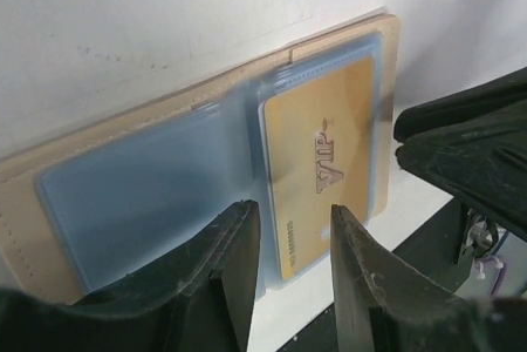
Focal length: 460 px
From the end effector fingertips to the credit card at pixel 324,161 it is 4.3 cm.
